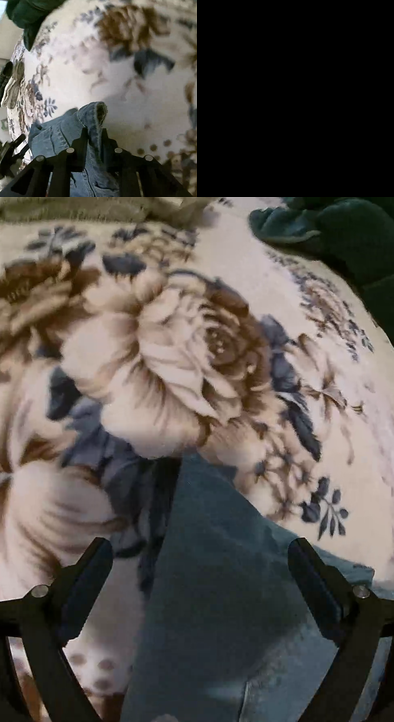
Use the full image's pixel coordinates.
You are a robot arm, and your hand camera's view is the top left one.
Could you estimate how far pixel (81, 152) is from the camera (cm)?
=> 7.8
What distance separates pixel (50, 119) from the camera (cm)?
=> 27.5
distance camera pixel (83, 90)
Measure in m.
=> 0.203
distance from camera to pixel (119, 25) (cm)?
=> 15.6
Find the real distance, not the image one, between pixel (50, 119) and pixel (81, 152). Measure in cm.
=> 23.8
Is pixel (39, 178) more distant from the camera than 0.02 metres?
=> Yes.
